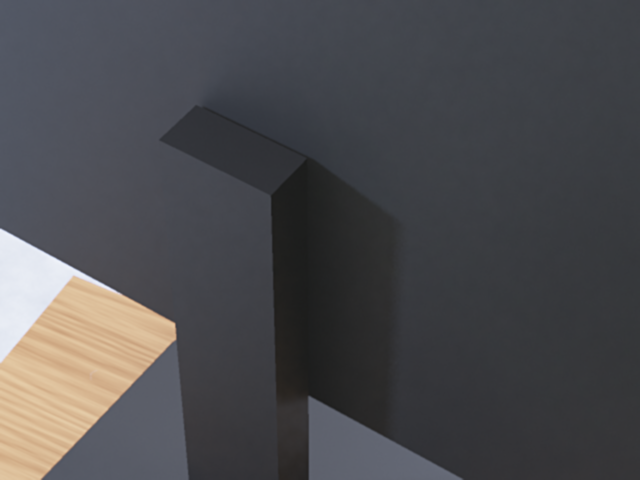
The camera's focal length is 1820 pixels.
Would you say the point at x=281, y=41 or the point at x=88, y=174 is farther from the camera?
The point at x=88, y=174
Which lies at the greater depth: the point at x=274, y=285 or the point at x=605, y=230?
The point at x=274, y=285
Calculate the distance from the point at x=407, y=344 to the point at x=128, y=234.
About 6.0 inches
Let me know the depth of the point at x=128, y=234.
About 33.1 inches
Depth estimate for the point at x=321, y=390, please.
About 32.6 inches
